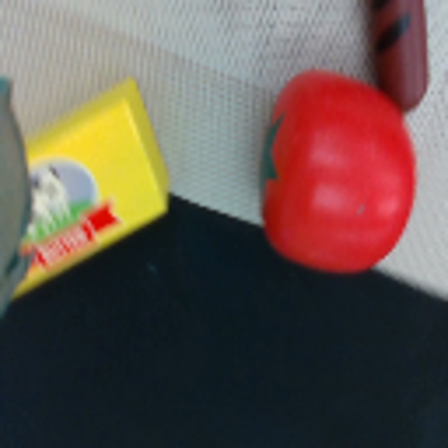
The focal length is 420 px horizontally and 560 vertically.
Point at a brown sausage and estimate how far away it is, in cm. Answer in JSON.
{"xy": [400, 43], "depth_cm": 15.6}
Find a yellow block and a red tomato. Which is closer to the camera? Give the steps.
Yellow block: at (89, 183), depth ≈ 16.6 cm
Red tomato: at (341, 169), depth ≈ 14.5 cm
Depths: 14.5 < 16.6
Closer to the camera: red tomato
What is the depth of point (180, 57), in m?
0.166
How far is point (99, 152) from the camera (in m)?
0.161
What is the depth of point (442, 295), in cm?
19.9
